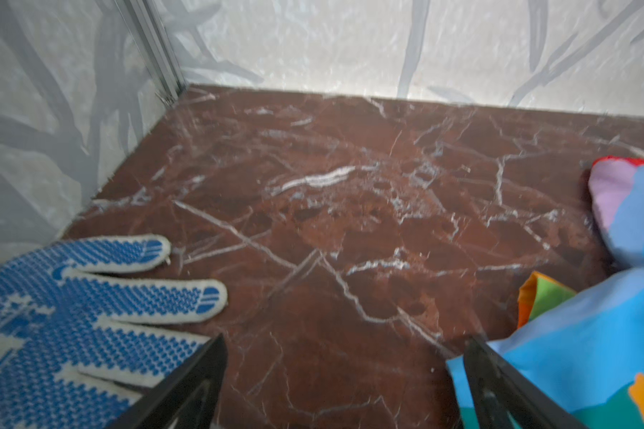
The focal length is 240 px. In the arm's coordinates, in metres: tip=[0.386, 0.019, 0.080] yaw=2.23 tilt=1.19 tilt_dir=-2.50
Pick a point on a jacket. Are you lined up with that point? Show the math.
Jacket: pixel (613, 335)
Where the gripper would land, going straight down: (334, 387)
Gap right in the image ≈ 0.164 m
Gap up in the image ≈ 0.019 m
Image right, in the arm's axes = (cos(yaw), sin(yaw)) = (cos(2.23), sin(2.23)) = (-0.612, 0.790)
Image up, in the arm's axes = (-sin(yaw), cos(yaw)) = (-0.790, -0.612)
Move = gap right × image right + gap up × image up = 0.164 × (-0.612, 0.790) + 0.019 × (-0.790, -0.612) = (-0.115, 0.118) m
Target = tip + move = (0.386, 0.019) + (-0.115, 0.118) = (0.271, 0.137) m
Distance to move = √((-0.115)² + 0.118²) = 0.165 m
Lined up (within 0.02 m)? 0.165 ≥ 0.02, so no
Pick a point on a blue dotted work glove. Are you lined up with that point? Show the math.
Blue dotted work glove: pixel (74, 316)
Where the gripper would land, going straight down: (334, 387)
Gap right in the image ≈ -0.176 m
Gap up in the image ≈ 0.036 m
Image right, in the arm's axes = (cos(yaw), sin(yaw)) = (cos(2.23), sin(2.23)) = (-0.612, 0.790)
Image up, in the arm's axes = (-sin(yaw), cos(yaw)) = (-0.790, -0.612)
Move = gap right × image right + gap up × image up = -0.176 × (-0.612, 0.790) + 0.036 × (-0.790, -0.612) = (0.079, -0.161) m
Target = tip + move = (0.386, 0.019) + (0.079, -0.161) = (0.465, -0.142) m
Distance to move = √(0.079² + (-0.161)²) = 0.179 m
Lined up (within 0.02 m)? 0.179 ≥ 0.02, so no
